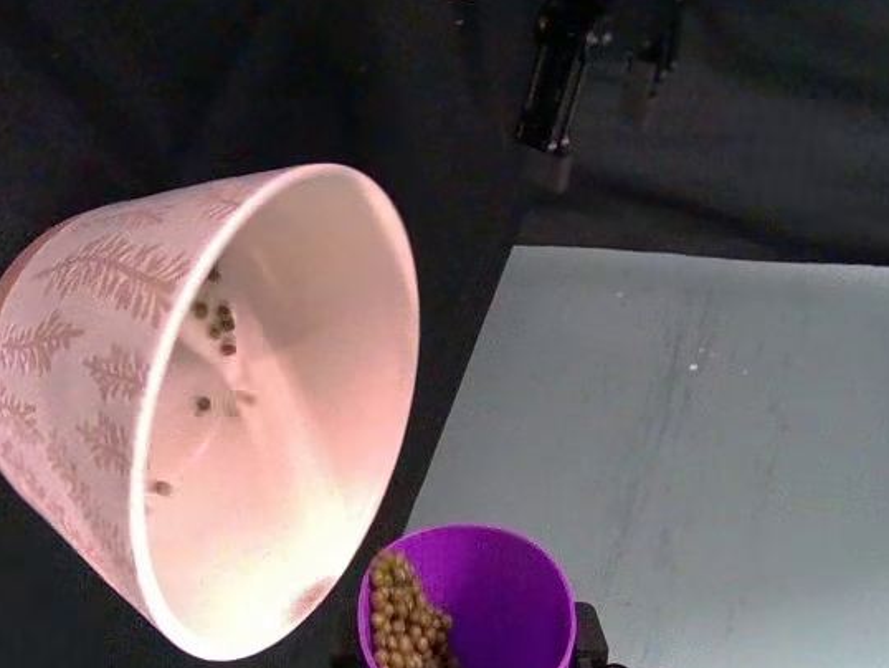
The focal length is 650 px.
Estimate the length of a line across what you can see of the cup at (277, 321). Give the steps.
Physical size: about 12.4 cm
Endpoints: (63, 535), (393, 206)
Apparent size = sqrt((393 - 63)^2 + (535 - 206)^2) = 466 px
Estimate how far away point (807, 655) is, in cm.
64.4
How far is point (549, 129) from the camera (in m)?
0.278
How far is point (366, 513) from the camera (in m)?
0.231
